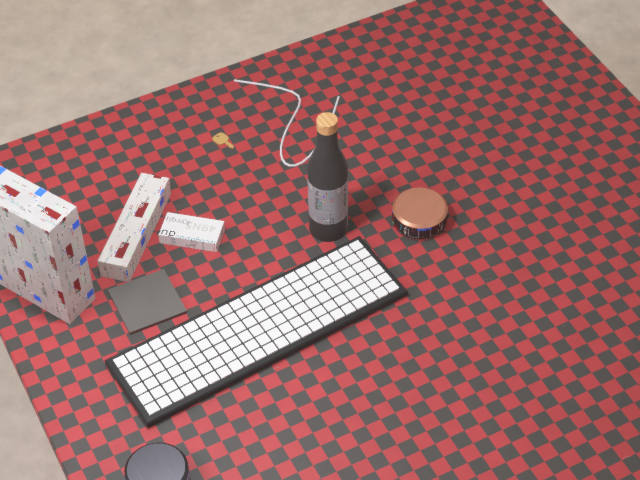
Estimate the true distance between the bottle at (327, 183) and the box at (134, 227). (Unit: metres)
=> 0.31 m
How far off is the bottle at (327, 183) from whoever took this picture? (Unit: metres)
=> 2.12 m
Along the viewing direction, how far away is the tile at (147, 301)? (Unit: metres)
=> 2.13 m
Which of the point at (57, 354) and the point at (117, 107) is at the greater distance from the camera?
=> The point at (117, 107)
Could you estimate how far the box at (134, 227) is from the camera? (Unit: metres)
=> 2.19 m
